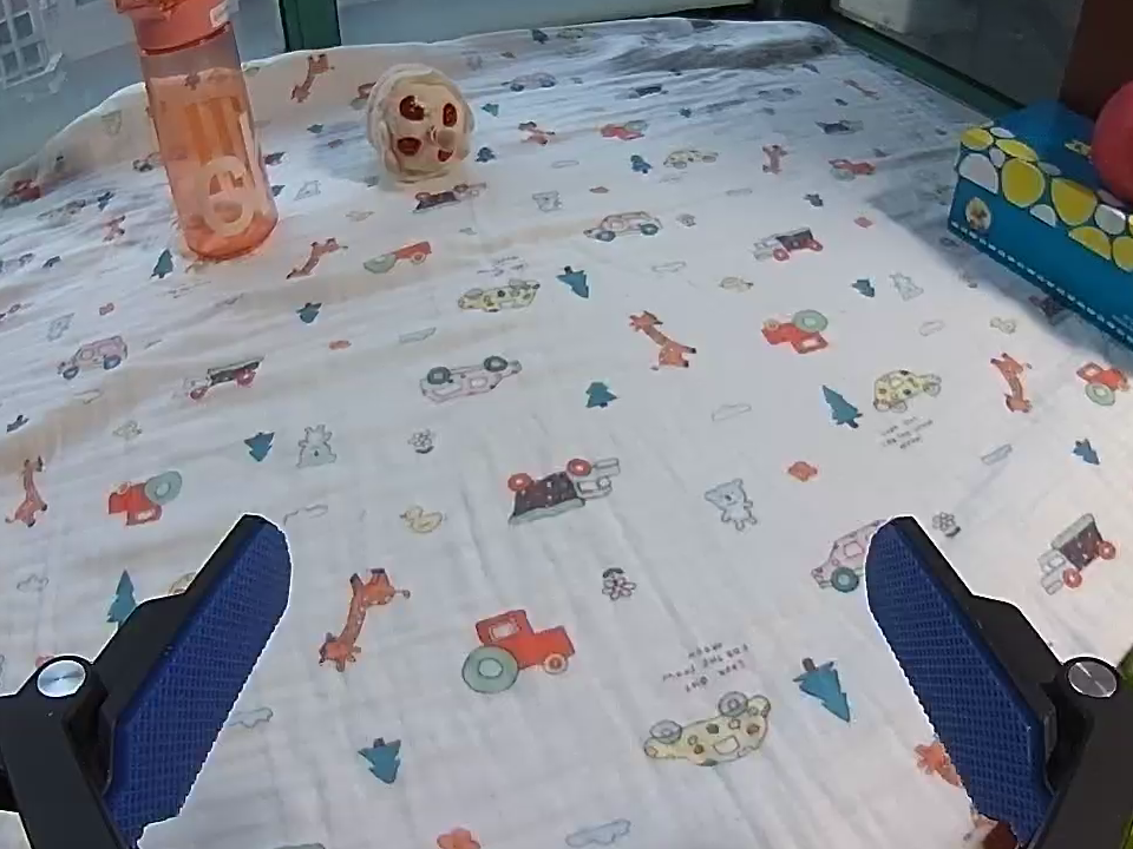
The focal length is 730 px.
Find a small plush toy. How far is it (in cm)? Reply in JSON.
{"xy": [419, 124], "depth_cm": 51.5}
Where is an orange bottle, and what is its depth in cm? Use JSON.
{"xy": [176, 1], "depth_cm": 36.0}
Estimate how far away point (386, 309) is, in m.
0.433
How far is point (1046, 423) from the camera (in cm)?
35.0
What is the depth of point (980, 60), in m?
1.072
